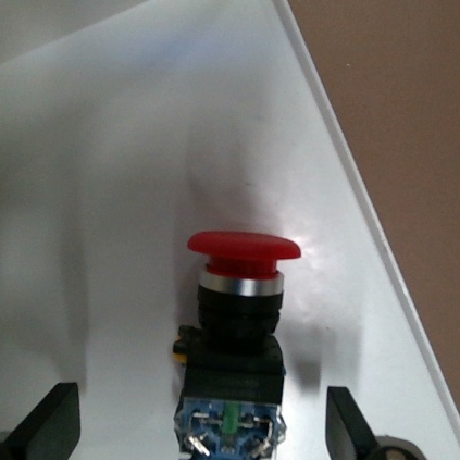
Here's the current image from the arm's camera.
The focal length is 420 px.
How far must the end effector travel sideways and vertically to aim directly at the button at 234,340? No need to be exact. Right by 0.01m; up by 0.03m.
